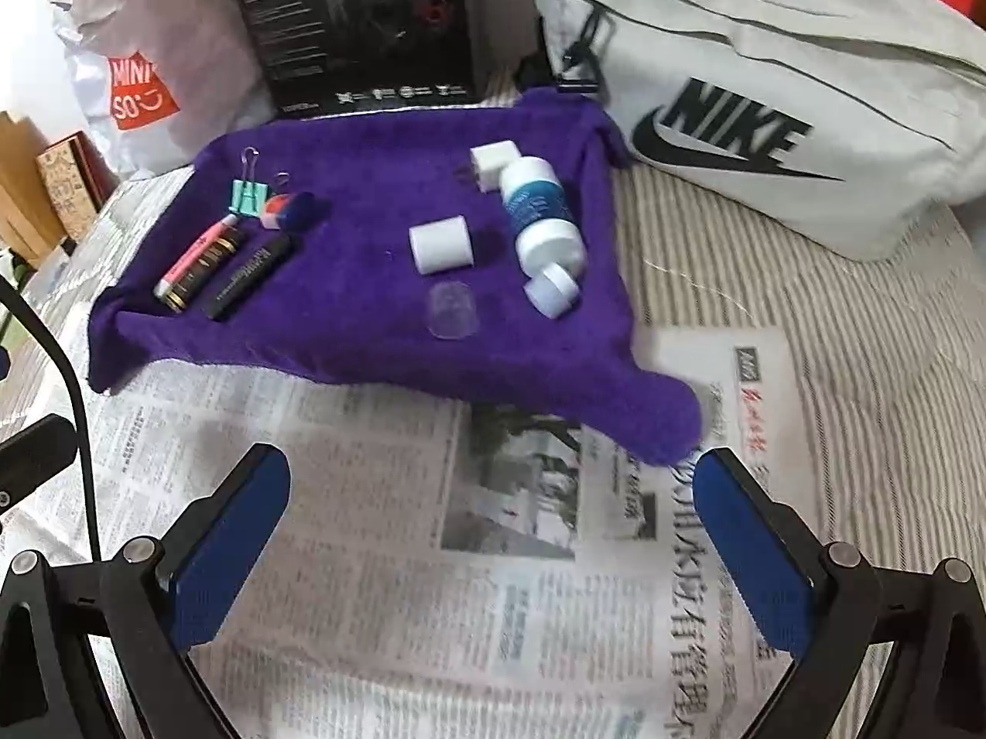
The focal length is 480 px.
Let me know whether the white bottle at x=549, y=238 exceeds 80 mm in width.
no
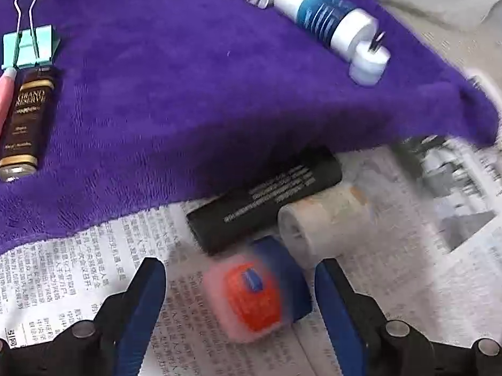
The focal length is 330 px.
Let me know whether the small Vaseline jar at x=255, y=291 exceeds 50 mm in width.
no
